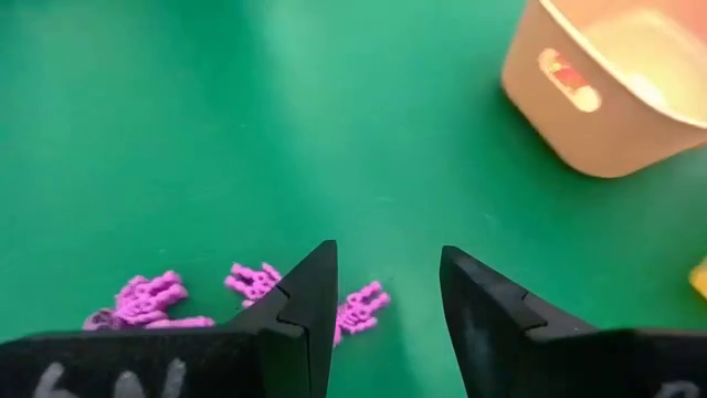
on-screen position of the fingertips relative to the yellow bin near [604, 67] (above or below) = below
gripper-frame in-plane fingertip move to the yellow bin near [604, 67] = right 0.08 m and up 0.06 m
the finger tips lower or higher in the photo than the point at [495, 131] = lower
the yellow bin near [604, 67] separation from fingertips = 0.11 m
